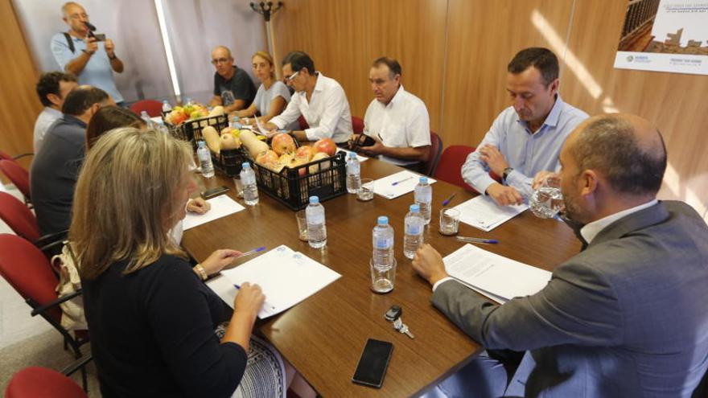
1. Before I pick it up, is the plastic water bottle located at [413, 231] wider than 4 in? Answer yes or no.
No.
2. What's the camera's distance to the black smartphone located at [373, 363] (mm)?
Around 844 mm.
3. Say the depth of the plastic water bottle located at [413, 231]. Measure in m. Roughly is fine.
Around 1.14 m.
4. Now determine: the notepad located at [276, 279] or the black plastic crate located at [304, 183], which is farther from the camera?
That's the black plastic crate.
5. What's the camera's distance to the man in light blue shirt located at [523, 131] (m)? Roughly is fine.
It's 1.64 m away.
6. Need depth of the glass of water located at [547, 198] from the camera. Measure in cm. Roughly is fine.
Maybe 132 cm.
